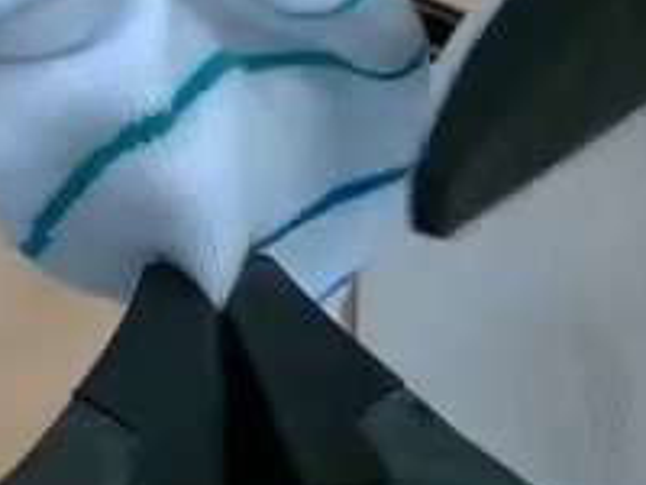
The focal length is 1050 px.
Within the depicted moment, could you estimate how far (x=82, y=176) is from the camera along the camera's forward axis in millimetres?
106

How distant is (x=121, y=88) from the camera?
105 mm

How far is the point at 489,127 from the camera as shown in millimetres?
119

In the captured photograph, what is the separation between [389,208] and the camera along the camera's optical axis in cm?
14.3

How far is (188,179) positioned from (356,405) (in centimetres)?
3.7

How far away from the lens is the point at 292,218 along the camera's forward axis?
0.408 ft

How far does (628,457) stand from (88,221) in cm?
22.4

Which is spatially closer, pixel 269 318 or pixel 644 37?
pixel 269 318

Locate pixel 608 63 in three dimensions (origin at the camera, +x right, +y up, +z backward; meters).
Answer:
(0.032, 0.021, -0.130)

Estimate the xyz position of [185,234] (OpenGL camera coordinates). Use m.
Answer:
(-0.014, 0.001, -0.104)

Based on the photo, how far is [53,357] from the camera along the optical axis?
1.342 ft

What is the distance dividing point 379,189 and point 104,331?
308 mm

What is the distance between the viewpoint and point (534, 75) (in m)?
0.12

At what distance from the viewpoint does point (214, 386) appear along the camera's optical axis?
79 millimetres

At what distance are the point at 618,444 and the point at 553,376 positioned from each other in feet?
0.14

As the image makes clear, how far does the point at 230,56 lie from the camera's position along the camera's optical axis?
11.6 cm

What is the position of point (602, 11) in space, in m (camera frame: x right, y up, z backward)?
(0.030, 0.026, -0.123)

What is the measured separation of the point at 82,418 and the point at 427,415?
0.02 m
